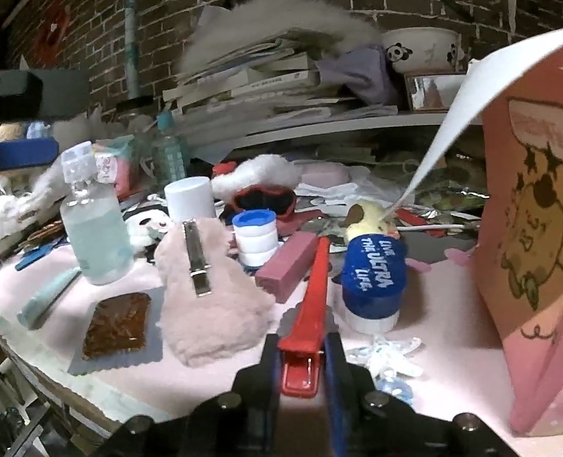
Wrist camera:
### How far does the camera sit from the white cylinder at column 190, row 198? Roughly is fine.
about 23cm

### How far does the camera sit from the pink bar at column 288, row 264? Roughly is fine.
about 17cm

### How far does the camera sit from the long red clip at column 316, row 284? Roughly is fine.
about 15cm

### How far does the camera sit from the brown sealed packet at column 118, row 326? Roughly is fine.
about 15cm

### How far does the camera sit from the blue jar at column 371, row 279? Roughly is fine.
about 14cm

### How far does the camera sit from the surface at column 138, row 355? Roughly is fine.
about 14cm

